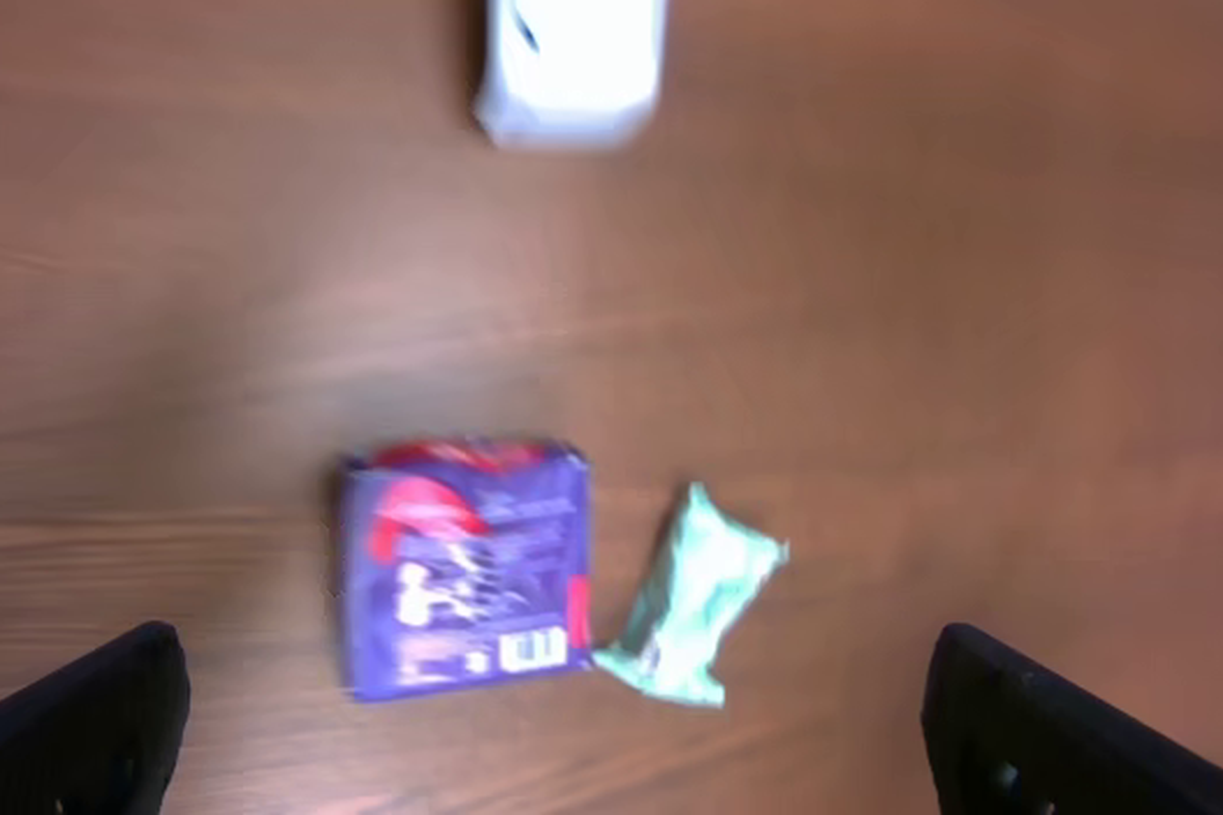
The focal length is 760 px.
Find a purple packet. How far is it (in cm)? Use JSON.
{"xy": [464, 510], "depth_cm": 37.3}
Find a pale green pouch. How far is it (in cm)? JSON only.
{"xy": [716, 561], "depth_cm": 46.2}
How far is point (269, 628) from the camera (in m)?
0.400
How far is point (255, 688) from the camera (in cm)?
39.8
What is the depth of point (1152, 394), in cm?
63.1
